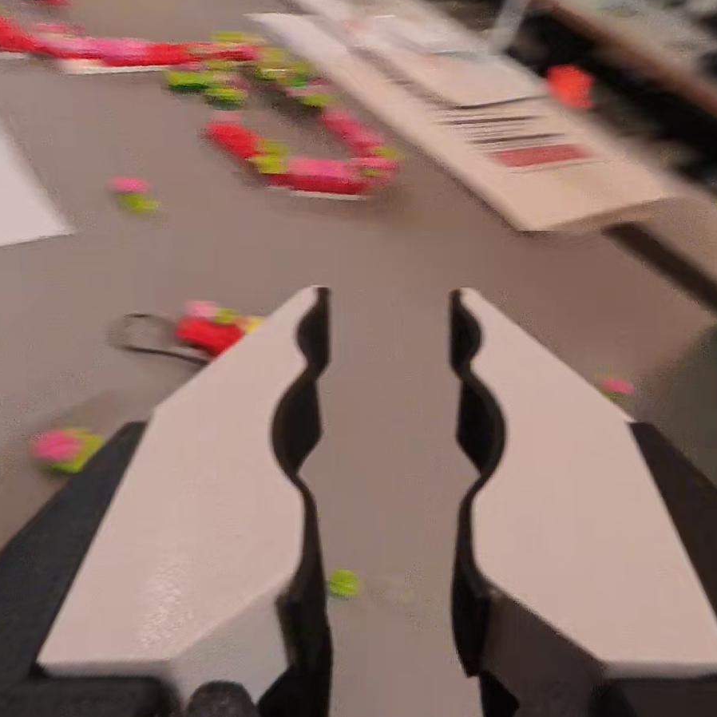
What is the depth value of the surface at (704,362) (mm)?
341 millimetres
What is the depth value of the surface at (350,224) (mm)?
322 millimetres
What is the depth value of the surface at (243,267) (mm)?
273 millimetres
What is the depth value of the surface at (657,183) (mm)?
506 millimetres
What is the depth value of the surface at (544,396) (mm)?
99 millimetres
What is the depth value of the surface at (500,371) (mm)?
105 millimetres
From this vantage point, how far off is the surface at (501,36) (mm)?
548 millimetres
